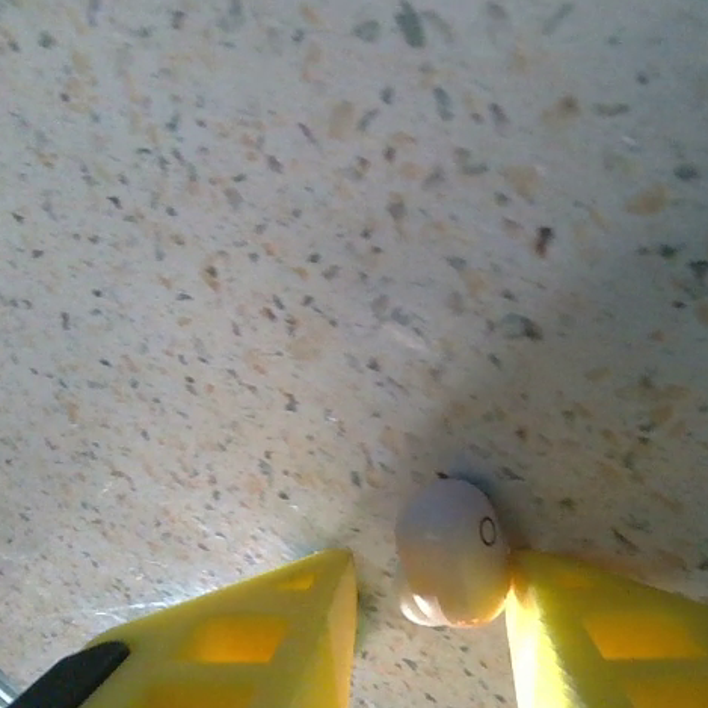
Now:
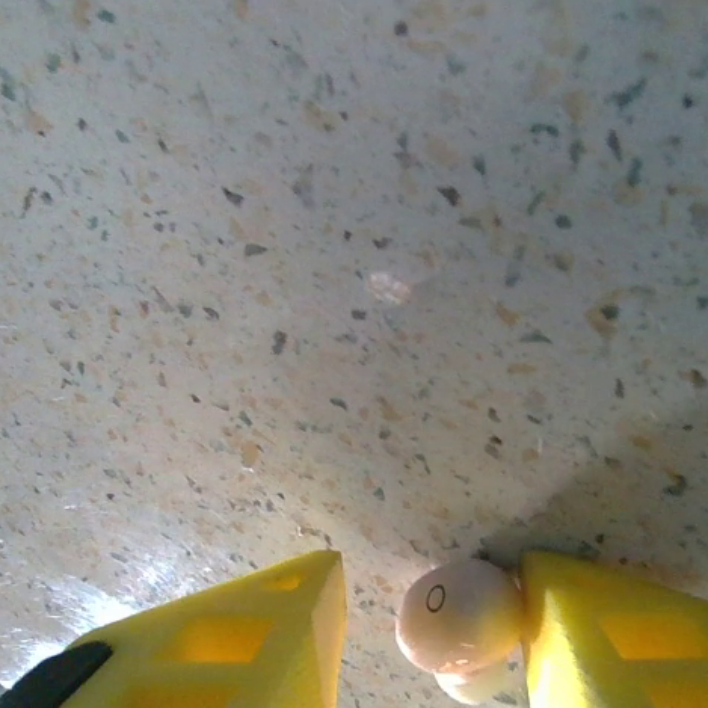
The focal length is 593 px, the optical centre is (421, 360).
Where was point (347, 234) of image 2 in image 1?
[77, 236]
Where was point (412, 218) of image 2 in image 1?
[103, 220]
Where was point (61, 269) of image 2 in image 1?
out of view
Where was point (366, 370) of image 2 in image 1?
[111, 335]
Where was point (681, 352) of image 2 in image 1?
[256, 296]
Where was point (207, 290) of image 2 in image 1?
[21, 287]
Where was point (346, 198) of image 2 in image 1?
[70, 211]
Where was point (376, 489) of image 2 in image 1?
[142, 431]
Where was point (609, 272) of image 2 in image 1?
[202, 243]
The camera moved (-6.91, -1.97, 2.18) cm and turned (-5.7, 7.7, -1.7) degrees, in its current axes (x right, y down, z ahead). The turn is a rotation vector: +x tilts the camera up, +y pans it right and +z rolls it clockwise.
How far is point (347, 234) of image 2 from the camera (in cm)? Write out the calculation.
Match in image 1: (77, 236)
Lens distortion: small
Corrected for the turn = (77, 236) rotated by (5.7, -7.7, 1.7) degrees = (-46, 145)
Disparity in x = -46 - 347 = -393 px
Pixels from centre = -46 - 421 = -467 px
Depth = (focal length × move right - pixels from centre × move ahead) / disparity = (593 × (-6.91) - (-467) × 2.18) / (-393) = (-4097.63 - (-1018.06)) / (-393) = -3079.57 / (-393) = 7.8 cm
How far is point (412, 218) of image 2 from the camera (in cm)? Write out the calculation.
Match in image 1: (103, 220)
Lens distortion: small
Corrected for the turn = (103, 220) rotated by (5.7, -7.7, 1.7) degrees = (-15, 128)
Disparity in x = -15 - 412 = -427 px
Pixels from centre = -15 - 421 = -436 px
Depth = (focal length × move right - pixels from centre × move ahead) / disparity = (593 × (-6.91) - (-436) × 2.18) / (-427) = (-4097.63 - (-950.48)) / (-427) = -3147.15 / (-427) = 7.4 cm
